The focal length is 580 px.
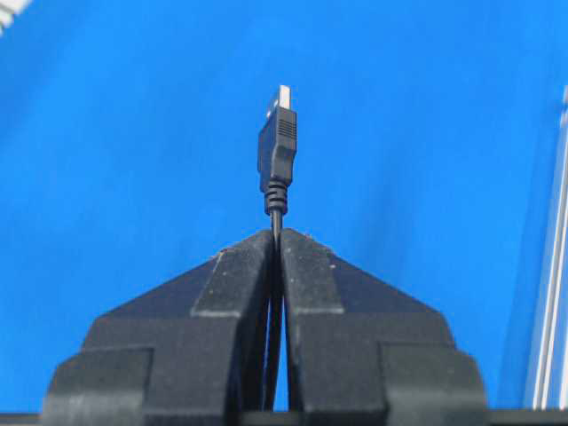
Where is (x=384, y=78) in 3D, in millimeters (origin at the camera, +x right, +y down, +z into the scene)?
(55, -75, 302)

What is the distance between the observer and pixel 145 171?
263 mm

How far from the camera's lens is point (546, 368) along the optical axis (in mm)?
229

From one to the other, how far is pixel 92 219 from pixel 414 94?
0.17 meters

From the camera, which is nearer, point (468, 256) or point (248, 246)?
point (248, 246)

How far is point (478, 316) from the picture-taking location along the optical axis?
0.24 metres

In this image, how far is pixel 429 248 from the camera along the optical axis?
0.824 feet

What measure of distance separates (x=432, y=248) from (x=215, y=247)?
0.09 meters

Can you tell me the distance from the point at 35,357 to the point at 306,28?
0.21 metres

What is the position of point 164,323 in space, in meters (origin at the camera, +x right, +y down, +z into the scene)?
(-0.016, 0.014, 0.078)

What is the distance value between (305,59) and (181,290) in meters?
0.23

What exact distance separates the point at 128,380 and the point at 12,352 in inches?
7.20

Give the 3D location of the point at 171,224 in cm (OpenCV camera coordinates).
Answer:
(-4.7, 0.2, 24.9)

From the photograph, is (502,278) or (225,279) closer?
(225,279)

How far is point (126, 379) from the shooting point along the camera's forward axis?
6.7cm

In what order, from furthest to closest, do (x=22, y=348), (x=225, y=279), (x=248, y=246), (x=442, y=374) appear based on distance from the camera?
1. (x=22, y=348)
2. (x=248, y=246)
3. (x=225, y=279)
4. (x=442, y=374)

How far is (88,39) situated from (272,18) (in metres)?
0.10

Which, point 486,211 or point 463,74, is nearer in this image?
point 486,211

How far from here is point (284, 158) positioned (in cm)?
16.4

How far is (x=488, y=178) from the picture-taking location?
0.28 m

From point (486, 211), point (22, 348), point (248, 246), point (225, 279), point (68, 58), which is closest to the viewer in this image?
point (225, 279)

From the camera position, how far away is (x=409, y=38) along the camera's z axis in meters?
0.32

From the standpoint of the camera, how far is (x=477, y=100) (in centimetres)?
30.0
